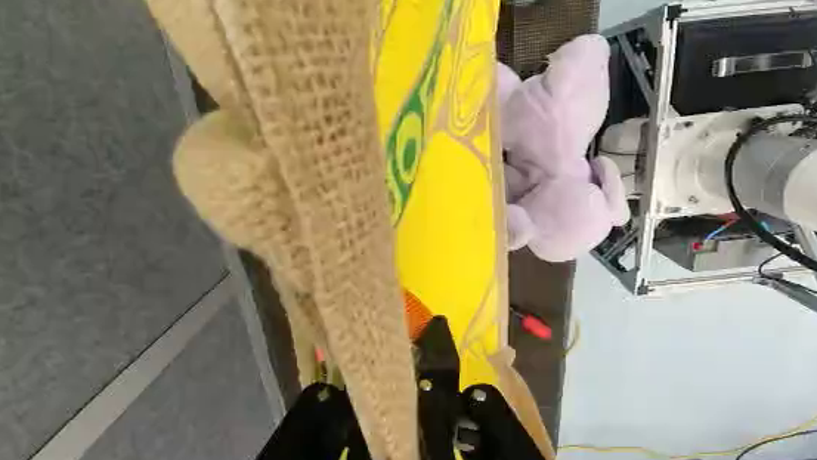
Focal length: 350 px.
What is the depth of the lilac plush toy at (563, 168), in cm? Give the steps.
Actual span ~ 27.3 cm
Edge pixels: (555, 53), (571, 258)
Span in the image = sqrt((571 - 555)**2 + (258 - 53)**2) = 206 px
Depth = focal length * actual span / span in the image = 350 * 27.3 / 206 = 46.4 cm
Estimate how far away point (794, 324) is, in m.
1.361
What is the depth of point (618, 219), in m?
0.441
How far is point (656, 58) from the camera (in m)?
0.623
